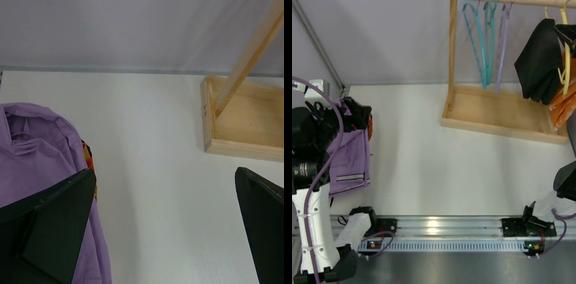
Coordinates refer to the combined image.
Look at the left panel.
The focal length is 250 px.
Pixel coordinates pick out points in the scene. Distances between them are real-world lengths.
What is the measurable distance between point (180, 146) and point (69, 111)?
29.7cm

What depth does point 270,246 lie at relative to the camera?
3.73 inches

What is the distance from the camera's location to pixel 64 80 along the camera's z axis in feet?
2.264

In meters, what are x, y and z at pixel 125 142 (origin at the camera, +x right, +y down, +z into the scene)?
(-0.040, 0.000, 0.621)

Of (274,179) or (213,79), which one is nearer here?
(274,179)

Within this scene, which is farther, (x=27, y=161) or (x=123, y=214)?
(x=123, y=214)

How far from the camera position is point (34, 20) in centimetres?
58.9

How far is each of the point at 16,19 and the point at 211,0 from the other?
0.462 m

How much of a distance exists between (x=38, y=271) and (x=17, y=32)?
658 mm

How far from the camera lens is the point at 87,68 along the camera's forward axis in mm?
726

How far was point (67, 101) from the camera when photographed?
658 millimetres

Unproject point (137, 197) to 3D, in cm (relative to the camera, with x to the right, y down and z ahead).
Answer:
(-0.9, 12.5, 55.6)

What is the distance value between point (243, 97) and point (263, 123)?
0.103 metres

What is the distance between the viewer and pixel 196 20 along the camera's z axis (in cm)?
64.0

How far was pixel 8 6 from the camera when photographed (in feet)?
1.814

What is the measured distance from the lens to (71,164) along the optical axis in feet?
1.135

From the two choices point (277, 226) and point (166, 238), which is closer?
point (277, 226)
